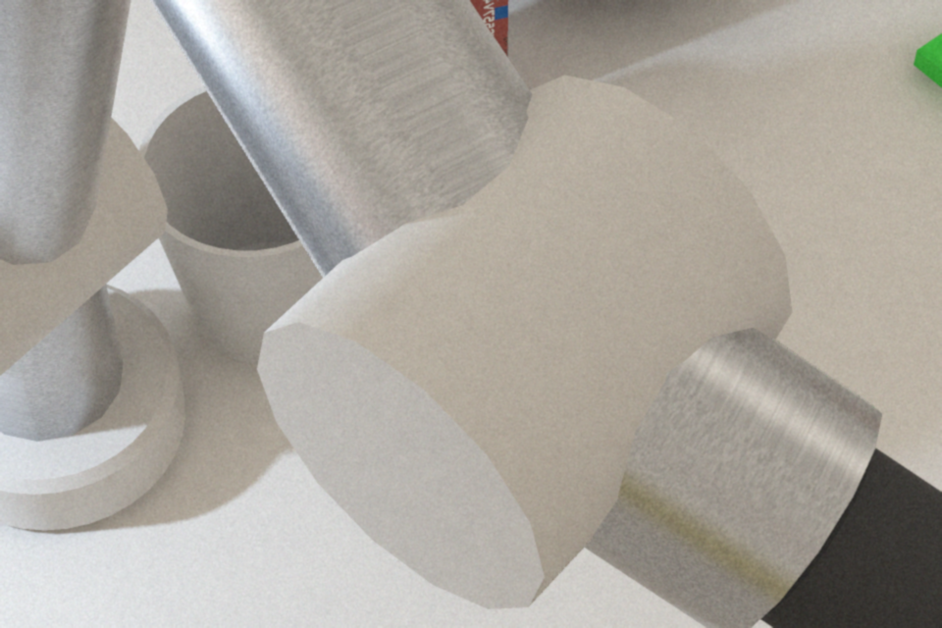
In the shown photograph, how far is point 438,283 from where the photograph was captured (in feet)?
1.54

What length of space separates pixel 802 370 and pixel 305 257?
430mm

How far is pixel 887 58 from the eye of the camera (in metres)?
1.07

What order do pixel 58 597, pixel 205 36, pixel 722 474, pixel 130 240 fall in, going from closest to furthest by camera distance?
1. pixel 722 474
2. pixel 205 36
3. pixel 130 240
4. pixel 58 597

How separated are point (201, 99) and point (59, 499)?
0.544 feet

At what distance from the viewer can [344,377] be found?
0.47 meters

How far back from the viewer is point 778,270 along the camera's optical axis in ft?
1.64

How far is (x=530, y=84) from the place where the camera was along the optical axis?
3.482ft

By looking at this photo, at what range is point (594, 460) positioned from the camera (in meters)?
0.47

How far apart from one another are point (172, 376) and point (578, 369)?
0.48 meters

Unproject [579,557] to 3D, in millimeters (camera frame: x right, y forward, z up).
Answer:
(42, 923, -94)

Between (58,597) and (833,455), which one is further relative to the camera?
(58,597)

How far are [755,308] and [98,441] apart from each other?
465mm

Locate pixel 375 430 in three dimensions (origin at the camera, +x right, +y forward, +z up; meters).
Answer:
(-0.019, 0.482, -0.023)

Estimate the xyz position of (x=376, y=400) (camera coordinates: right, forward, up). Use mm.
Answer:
(-19, 473, -17)

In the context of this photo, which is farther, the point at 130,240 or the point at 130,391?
the point at 130,391

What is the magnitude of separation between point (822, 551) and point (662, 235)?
0.239 feet

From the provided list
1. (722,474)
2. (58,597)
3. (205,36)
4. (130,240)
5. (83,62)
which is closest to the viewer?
(722,474)

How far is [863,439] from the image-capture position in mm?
490

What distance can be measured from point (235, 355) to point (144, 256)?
2.64 inches

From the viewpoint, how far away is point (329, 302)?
47.4cm

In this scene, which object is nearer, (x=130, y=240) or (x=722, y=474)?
(x=722, y=474)

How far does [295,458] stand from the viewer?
949mm
